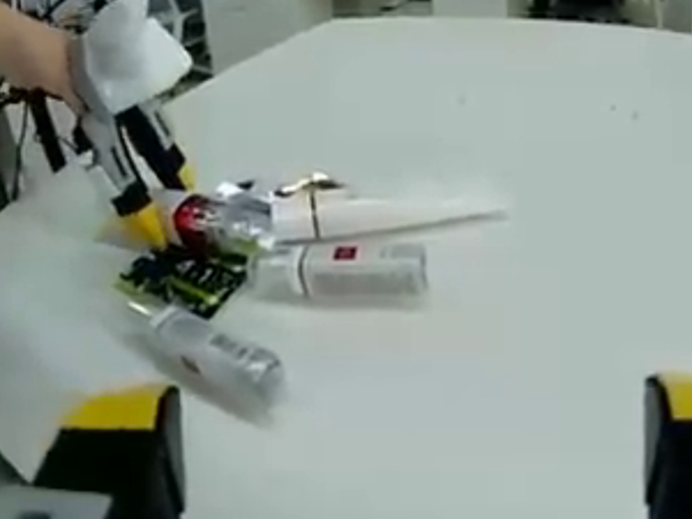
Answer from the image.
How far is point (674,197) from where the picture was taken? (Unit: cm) 35.7 cm
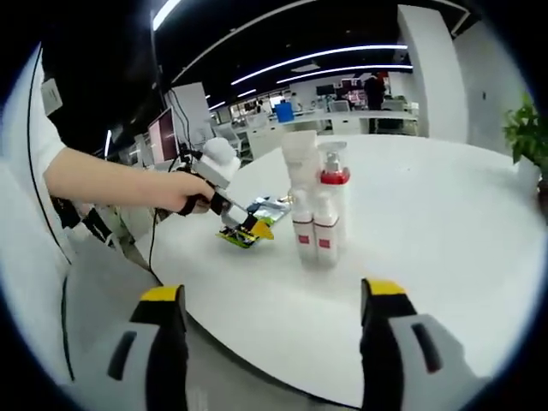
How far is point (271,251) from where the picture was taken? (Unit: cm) 31.3 cm
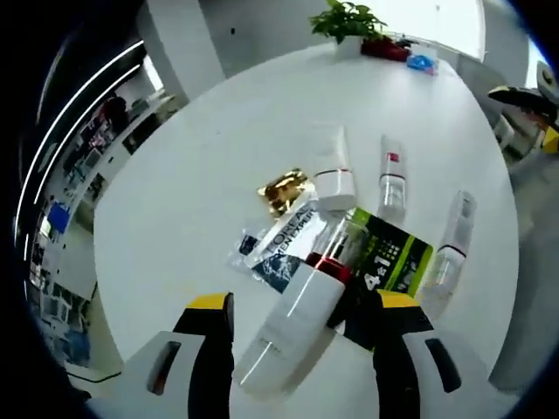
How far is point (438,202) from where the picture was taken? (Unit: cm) 17.7 cm
